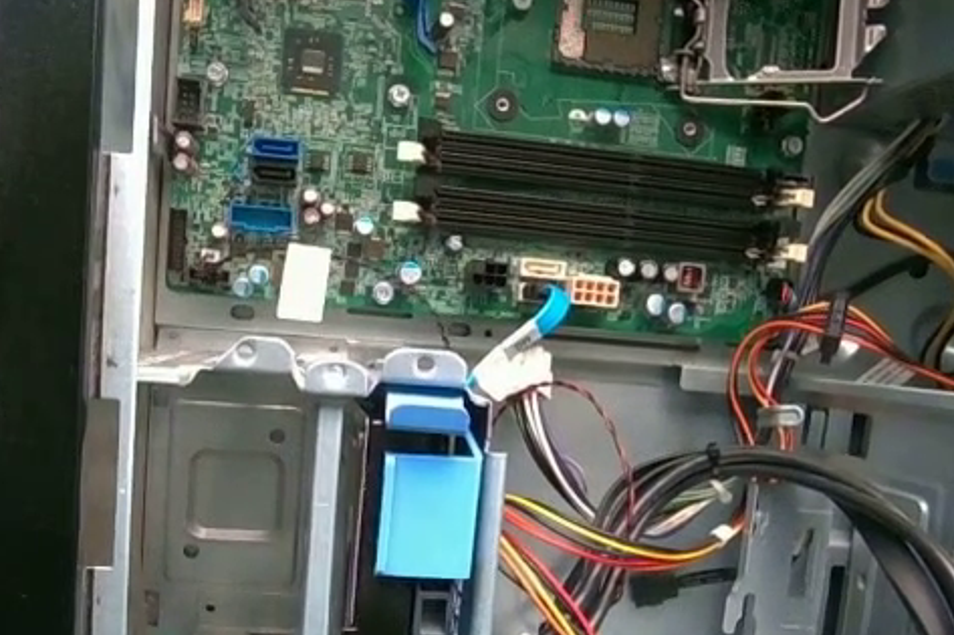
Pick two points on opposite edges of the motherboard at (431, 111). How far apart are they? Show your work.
Real size ≈ 24.2 cm
Endpoints: (171, 99), (805, 130)
Size in the image = sqrt((805 - 171)^2 + (130 - 99)^2) = 635 px
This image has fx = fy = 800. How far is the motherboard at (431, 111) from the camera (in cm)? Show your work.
Distance = focal length * real size / size in the image = 800 * 24.2 / 635 = 30.5 cm
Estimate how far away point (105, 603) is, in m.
0.151
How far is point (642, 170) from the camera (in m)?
0.302
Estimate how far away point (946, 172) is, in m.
0.333
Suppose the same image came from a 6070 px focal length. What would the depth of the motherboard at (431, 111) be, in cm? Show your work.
Distance = focal length * real size / size in the image = 6070 * 24.2 / 635 = 231.3 cm
